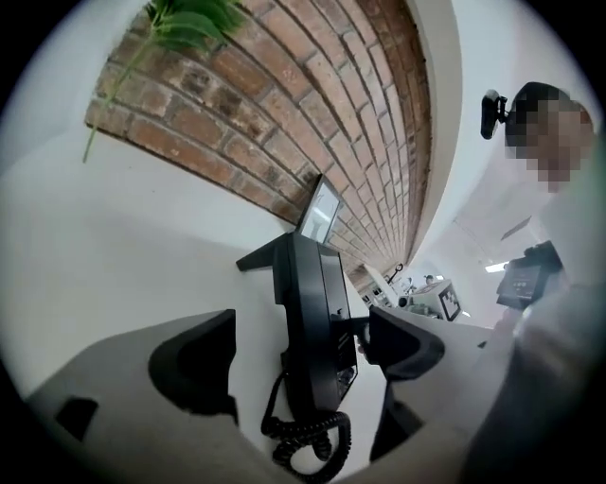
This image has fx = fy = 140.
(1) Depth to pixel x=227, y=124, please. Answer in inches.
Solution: 7.9 in
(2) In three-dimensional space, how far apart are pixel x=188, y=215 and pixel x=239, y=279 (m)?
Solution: 0.125 m
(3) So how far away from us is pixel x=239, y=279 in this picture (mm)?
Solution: 194 mm
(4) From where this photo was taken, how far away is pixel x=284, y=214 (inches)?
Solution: 16.9 in
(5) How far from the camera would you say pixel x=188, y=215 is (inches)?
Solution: 7.2 in
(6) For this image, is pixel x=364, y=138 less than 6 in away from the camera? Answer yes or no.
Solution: No
